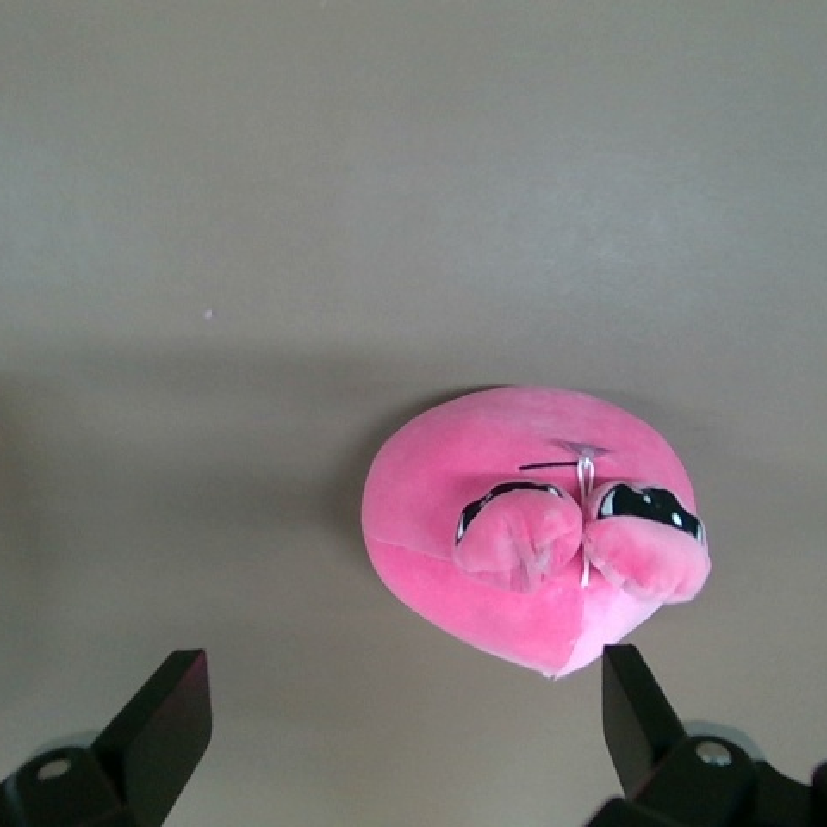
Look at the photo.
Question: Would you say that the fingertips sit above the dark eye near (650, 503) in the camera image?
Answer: no

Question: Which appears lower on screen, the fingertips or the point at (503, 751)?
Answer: the point at (503, 751)

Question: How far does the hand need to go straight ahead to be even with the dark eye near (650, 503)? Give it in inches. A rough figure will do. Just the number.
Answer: 5

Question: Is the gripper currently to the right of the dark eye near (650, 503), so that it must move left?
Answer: no

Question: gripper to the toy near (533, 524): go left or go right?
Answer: right

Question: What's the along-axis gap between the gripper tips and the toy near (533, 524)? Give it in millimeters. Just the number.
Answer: 97

